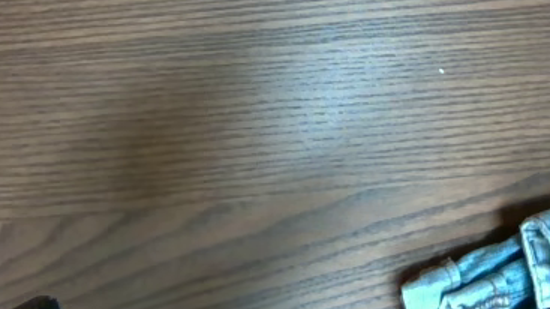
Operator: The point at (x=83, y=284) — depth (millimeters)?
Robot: ~273 millimeters.
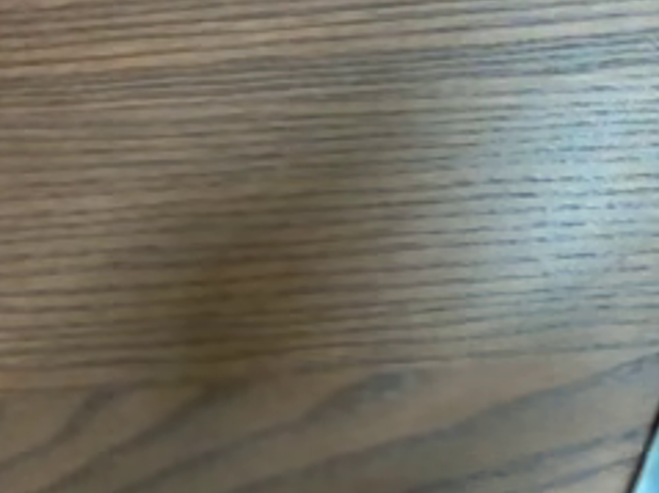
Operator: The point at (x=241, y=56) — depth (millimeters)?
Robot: ~265 millimeters.
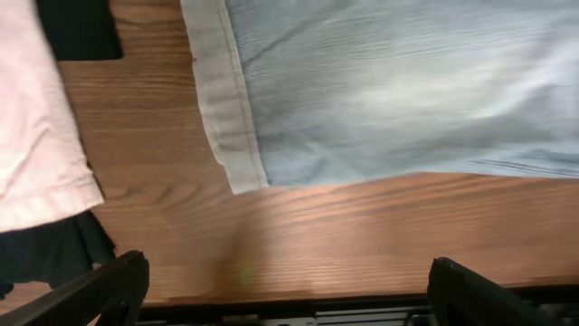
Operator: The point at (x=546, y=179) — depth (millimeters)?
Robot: ~315 millimeters.
